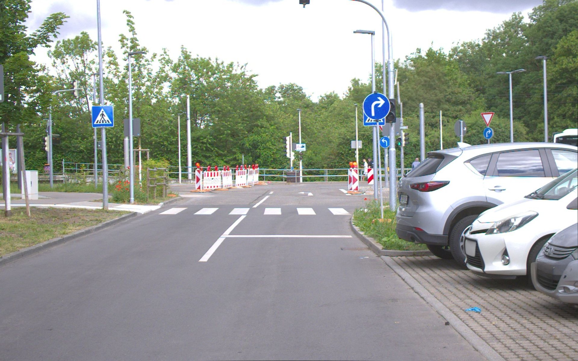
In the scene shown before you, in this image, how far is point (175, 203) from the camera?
120 feet

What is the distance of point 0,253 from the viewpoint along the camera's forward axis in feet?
52.2

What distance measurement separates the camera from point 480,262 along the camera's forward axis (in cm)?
1208

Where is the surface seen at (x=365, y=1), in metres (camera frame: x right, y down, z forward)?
(1.98, -4.37, 25.93)

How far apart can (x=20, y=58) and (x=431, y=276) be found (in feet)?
43.5

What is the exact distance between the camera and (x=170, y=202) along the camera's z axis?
36.4 meters

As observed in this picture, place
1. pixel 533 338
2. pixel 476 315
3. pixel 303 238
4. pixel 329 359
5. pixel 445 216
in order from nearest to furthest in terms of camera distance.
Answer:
1. pixel 329 359
2. pixel 533 338
3. pixel 476 315
4. pixel 445 216
5. pixel 303 238

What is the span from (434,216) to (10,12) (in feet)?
44.3

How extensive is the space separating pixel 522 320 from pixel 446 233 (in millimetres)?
4102

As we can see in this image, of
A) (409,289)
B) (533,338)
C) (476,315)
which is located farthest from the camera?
(409,289)

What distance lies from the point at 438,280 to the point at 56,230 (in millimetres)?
10440

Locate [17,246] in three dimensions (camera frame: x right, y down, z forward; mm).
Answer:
(-4430, 1141, 16971)

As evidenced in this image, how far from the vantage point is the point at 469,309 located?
34.1 ft

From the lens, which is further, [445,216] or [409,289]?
[445,216]

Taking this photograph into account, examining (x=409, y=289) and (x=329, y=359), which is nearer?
(x=329, y=359)

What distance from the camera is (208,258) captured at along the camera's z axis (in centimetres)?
1626

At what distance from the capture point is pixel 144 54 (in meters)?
39.8

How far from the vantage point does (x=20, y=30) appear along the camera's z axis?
23.1 meters

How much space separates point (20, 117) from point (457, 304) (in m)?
15.1

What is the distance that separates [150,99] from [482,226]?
2832cm

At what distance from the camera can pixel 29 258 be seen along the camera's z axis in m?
15.8

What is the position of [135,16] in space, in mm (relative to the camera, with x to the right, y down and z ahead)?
(-5798, -6118, 39589)
